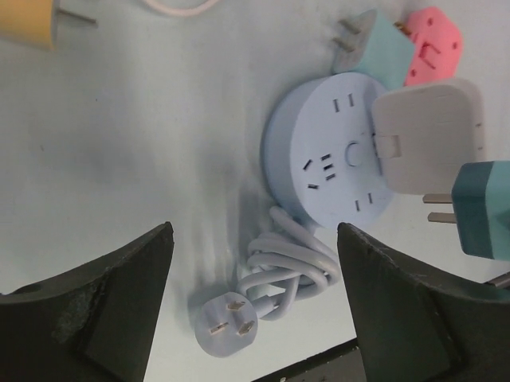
[request] Where does the button at 353,151 sit laterally compared with the fingertips? Use meters.
[reply] right 0.062
[request] Should the TCP slide left or right to align with the pink block?
[reply] right
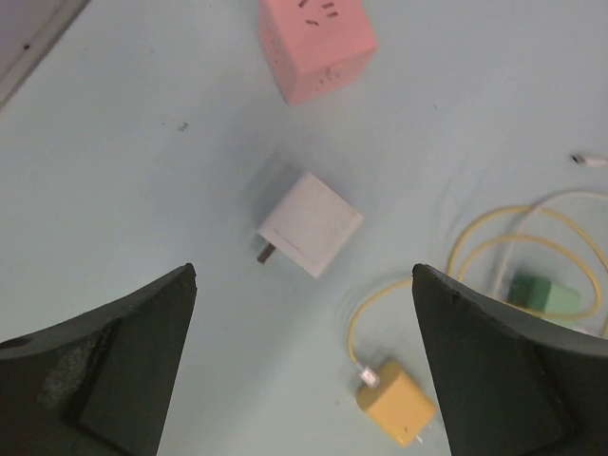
[request] Where does the pink plug sit laterally compared with the fingertips? Use meters.
[reply] right 0.010
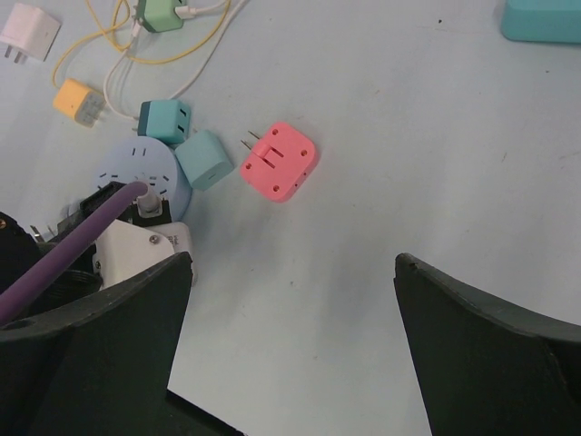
[request] Where does the two-tone teal plug at 202,158 sit laterally compared with the fingertips? Use meters.
[reply] left 0.084
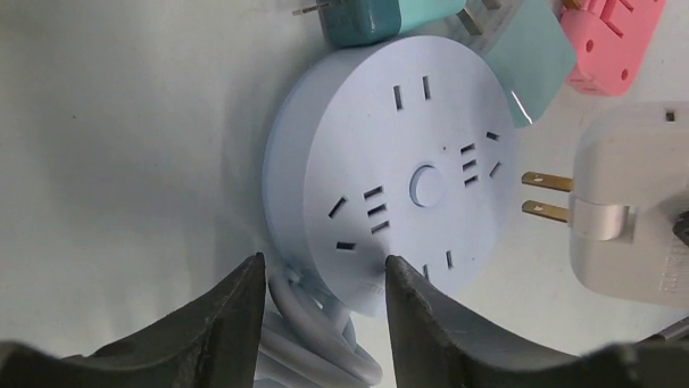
[request] Where does the pink power strip sit laterally compared with the fingertips? Use meters.
[reply] right 0.136
